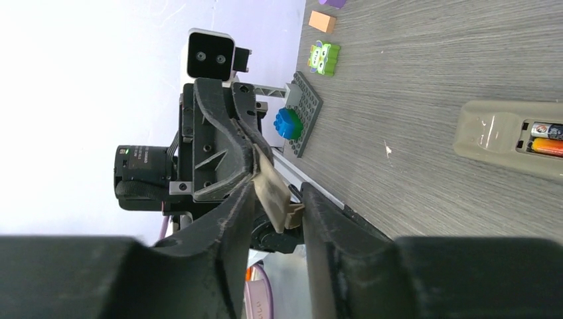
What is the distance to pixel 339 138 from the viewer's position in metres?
0.449

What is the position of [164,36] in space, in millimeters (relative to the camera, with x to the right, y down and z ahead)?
(-238, -249, 570)

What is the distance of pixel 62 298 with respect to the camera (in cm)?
3.0

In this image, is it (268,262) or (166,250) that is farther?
(268,262)

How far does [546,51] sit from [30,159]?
0.762m

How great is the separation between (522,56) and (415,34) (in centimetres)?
12.0

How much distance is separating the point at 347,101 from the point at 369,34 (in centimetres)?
9.6

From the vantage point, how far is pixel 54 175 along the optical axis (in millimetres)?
569

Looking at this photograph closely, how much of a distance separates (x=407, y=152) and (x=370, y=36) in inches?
6.83

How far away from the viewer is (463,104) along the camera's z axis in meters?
0.264

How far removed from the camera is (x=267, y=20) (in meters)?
0.629

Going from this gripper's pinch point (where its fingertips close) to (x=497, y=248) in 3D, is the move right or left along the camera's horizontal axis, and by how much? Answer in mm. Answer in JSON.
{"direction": "right", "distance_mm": 29}

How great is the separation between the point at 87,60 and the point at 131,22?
10.7cm

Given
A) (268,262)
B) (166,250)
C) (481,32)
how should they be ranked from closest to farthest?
(166,250), (481,32), (268,262)

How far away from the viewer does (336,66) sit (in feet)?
1.522

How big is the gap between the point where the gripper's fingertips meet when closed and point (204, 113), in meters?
0.095

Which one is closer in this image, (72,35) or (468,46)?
(468,46)

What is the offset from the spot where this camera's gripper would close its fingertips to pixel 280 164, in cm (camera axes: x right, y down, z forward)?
(-0.3, -0.8, 50.1)

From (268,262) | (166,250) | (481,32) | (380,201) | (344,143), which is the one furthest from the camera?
(268,262)

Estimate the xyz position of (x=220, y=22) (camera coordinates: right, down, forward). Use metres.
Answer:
(-0.131, -0.289, 0.598)

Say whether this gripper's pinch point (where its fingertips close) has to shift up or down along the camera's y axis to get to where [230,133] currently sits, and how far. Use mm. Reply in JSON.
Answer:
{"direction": "up", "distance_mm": 34}

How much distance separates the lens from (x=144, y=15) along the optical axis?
0.549 m

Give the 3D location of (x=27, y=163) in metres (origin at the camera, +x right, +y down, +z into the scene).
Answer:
(-0.493, 0.005, 0.548)

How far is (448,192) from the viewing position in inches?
10.79

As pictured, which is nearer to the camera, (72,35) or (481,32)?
(481,32)

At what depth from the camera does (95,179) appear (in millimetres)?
596

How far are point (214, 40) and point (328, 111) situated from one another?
26.5cm
